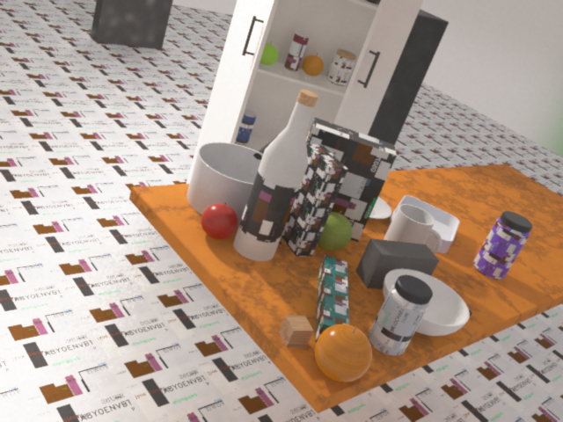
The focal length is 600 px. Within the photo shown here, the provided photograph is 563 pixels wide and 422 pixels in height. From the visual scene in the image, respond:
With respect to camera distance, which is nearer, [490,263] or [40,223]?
[490,263]

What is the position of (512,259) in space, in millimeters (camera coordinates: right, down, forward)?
(484, 102, 1261)

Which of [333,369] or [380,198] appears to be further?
[380,198]

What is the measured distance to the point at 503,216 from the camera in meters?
1.246

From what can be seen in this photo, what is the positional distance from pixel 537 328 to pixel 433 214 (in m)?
1.292

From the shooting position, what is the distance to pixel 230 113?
1.926m

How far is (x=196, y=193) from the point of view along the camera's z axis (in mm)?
1127

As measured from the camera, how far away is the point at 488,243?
50.02 inches

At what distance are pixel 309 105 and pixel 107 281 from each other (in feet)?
3.717

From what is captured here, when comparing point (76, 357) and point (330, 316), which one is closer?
point (330, 316)

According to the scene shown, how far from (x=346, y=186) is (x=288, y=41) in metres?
1.185

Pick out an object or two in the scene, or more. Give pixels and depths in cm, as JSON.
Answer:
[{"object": "mug", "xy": [412, 228], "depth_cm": 122.4}, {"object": "jar", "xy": [400, 315], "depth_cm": 89.4}, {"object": "bottle", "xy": [276, 185], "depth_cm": 98.2}]

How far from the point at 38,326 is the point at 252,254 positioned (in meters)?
0.839

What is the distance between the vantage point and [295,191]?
39.43 inches

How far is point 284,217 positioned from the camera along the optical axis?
102.3 cm

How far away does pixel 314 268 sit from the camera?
1.089m

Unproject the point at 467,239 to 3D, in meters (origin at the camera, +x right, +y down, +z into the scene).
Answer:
(0.442, 0.068, 1.429)

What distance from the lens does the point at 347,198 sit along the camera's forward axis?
1194 mm
